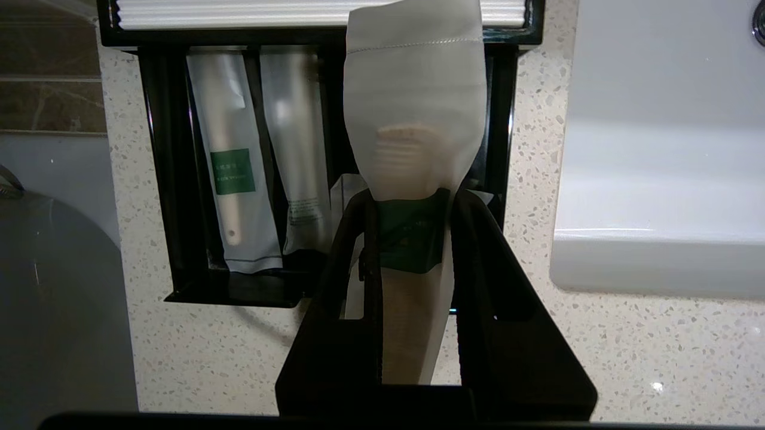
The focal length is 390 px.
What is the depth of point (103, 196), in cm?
53.3
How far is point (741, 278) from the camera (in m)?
0.29
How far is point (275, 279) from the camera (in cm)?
27.0
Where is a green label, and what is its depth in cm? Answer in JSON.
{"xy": [233, 180], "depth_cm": 25.1}
